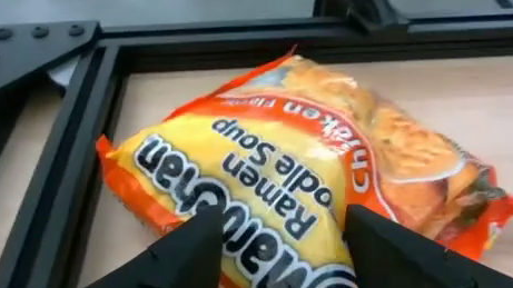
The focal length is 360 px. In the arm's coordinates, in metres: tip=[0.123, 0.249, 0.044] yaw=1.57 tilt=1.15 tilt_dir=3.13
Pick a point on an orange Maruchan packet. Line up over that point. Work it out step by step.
Orange Maruchan packet: pixel (303, 167)
Going straight down, the gripper lands at: (283, 220)
Offset right in the image ~ 0.007 m
Offset up in the image ~ 0.017 m
Image right, in the arm's axes = (cos(yaw), sin(yaw)) = (cos(1.57), sin(1.57)) = (0.001, 1.000)
Image up, in the arm's axes = (-sin(yaw), cos(yaw)) = (-1.000, 0.001)
Move = offset right * image right + offset up * image up = 0.007 * (0.001, 1.000) + 0.017 * (-1.000, 0.001) = (-0.017, 0.007) m
New position = tip + move = (0.123, 0.249) + (-0.017, 0.007) = (0.106, 0.256) m
Distance to move = sqrt((-0.017)**2 + 0.007**2) = 0.018 m
Already lined up (within 0.02 m)? 0.018 < 0.02, so yes
